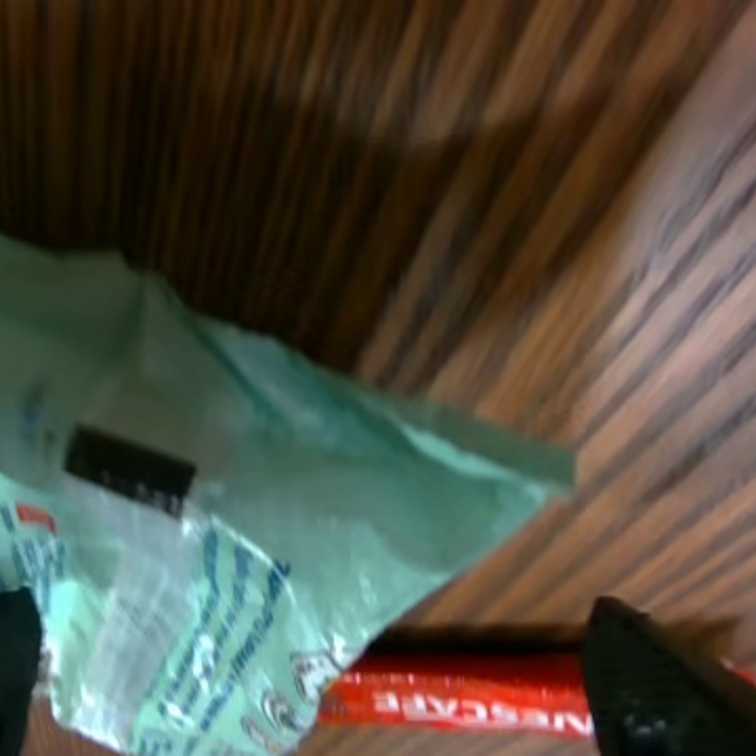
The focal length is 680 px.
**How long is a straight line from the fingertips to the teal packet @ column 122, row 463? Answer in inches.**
1.4 inches

